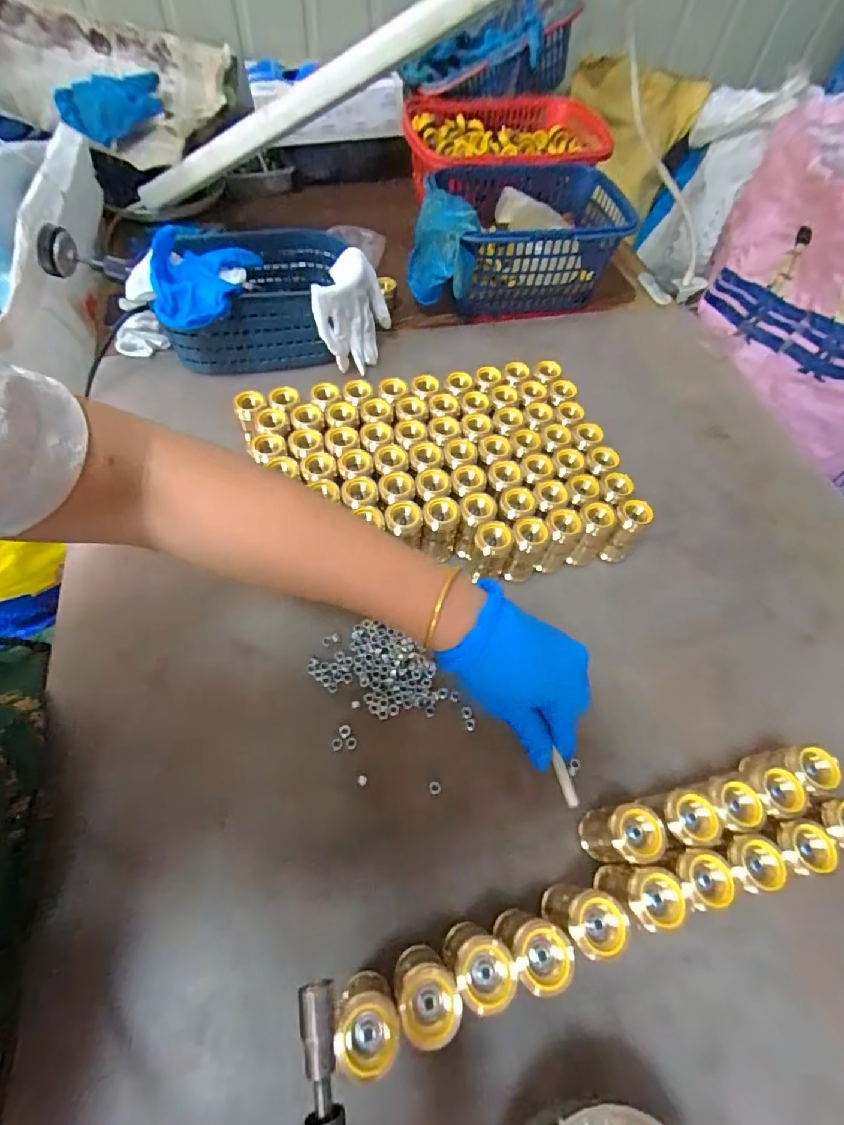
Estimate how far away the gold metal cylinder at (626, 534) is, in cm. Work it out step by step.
Endpoints: (645, 500), (600, 559)
Real size ≈ 6.8 cm
Apparent size = √((645 − 600)² + (559 − 500)²) = 74 px
Focal length ≈ 480 px
Distance from the camera = focal length × real size / apparent size = 480 × 6.8 / 74 = 44.1 cm
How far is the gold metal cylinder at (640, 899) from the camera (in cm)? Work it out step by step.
Endpoints: (607, 865), (679, 927)
Real size ≈ 5.8 cm
Apparent size = √((679 − 607)² + (927 − 865)²) = 95 px
Distance from the camera = focal length × real size / apparent size = 480 × 5.8 / 95 = 29.3 cm
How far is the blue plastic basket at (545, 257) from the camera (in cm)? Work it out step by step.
Endpoints: (427, 186), (618, 187)
Real size ≈ 26.1 cm
Apparent size = √((618 − 427)² + (187 − 186)²) = 191 px
Distance from the camera = focal length × real size / apparent size = 480 × 26.1 / 191 = 65.6 cm
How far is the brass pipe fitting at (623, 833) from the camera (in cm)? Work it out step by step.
Endpoints: (578, 833), (667, 833)
Real size ≈ 5.8 cm
Apparent size = 667 − 578 = 89 px
Distance from the camera = focal length × real size / apparent size = 480 × 5.8 / 89 = 31.3 cm
